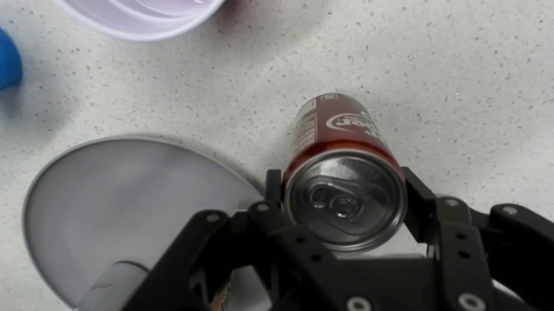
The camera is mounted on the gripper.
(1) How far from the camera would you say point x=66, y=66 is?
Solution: about 25.6 cm
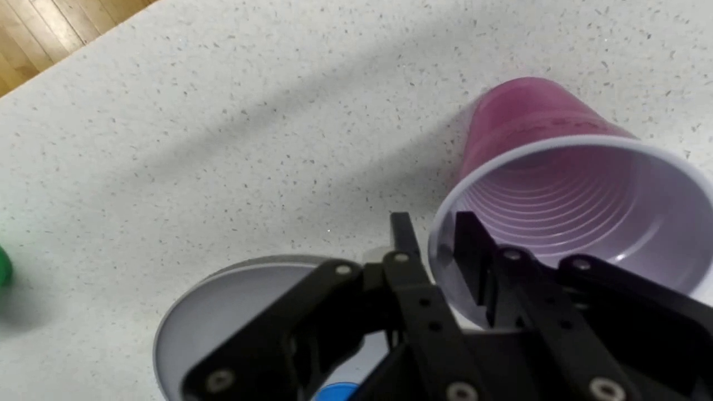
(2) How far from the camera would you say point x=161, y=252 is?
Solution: about 30.8 cm
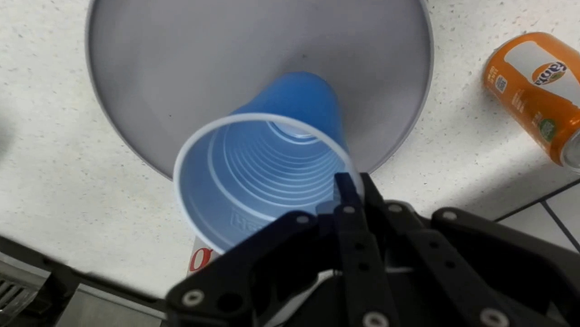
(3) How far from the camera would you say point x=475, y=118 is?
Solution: about 30.8 cm
